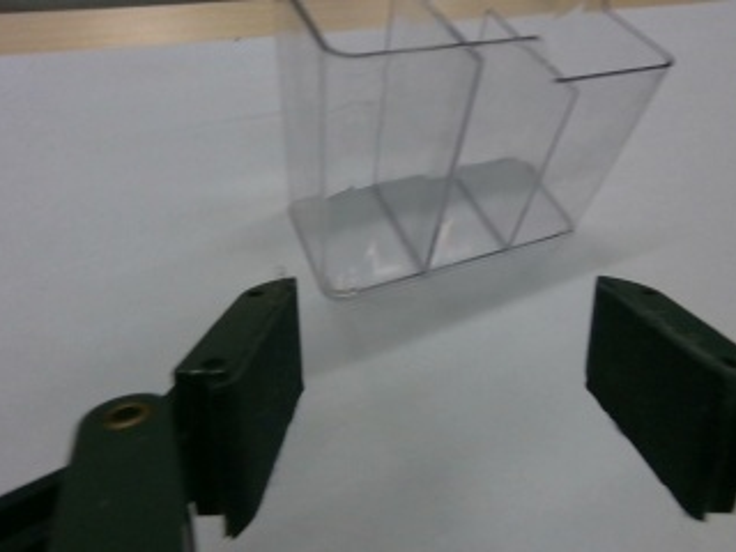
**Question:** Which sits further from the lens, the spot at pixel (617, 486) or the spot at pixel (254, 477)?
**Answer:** the spot at pixel (617, 486)

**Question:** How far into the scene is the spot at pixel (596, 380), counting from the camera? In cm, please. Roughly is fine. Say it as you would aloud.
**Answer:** nine centimetres

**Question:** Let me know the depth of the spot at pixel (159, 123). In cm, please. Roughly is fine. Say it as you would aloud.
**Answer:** twenty-seven centimetres

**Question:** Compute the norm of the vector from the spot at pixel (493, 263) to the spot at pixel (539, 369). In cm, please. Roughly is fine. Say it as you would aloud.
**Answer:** five centimetres

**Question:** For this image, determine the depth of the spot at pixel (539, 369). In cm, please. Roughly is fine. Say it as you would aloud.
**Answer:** nineteen centimetres

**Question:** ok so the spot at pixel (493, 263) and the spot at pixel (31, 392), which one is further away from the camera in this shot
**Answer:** the spot at pixel (493, 263)

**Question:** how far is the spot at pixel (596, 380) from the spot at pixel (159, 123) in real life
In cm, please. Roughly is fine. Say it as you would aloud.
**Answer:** twenty-five centimetres

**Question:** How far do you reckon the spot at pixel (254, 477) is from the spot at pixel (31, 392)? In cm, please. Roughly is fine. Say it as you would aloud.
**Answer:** thirteen centimetres

